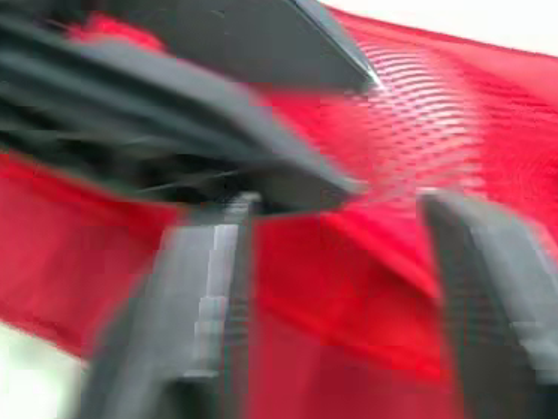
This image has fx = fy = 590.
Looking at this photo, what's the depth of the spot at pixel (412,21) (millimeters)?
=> Maybe 250mm.
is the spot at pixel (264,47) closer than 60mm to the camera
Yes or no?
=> No.
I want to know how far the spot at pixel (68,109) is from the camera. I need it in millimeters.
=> Depth: 99mm.
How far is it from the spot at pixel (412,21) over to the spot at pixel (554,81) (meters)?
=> About 0.074m.
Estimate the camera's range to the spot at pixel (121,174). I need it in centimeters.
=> 10.9cm, roughly.
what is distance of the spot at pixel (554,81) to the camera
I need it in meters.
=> About 0.198m from the camera.
